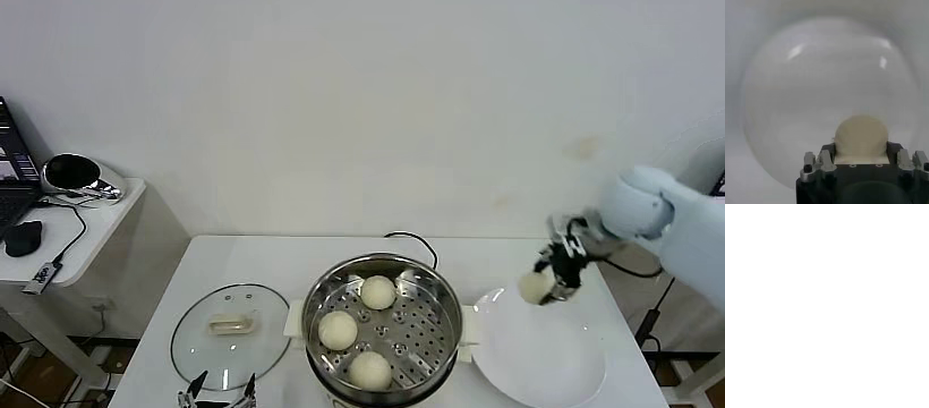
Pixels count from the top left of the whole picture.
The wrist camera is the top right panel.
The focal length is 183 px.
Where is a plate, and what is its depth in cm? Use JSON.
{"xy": [786, 99], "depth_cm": 32.1}
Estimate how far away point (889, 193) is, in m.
0.13
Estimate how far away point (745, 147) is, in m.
0.32
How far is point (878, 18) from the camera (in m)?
0.35
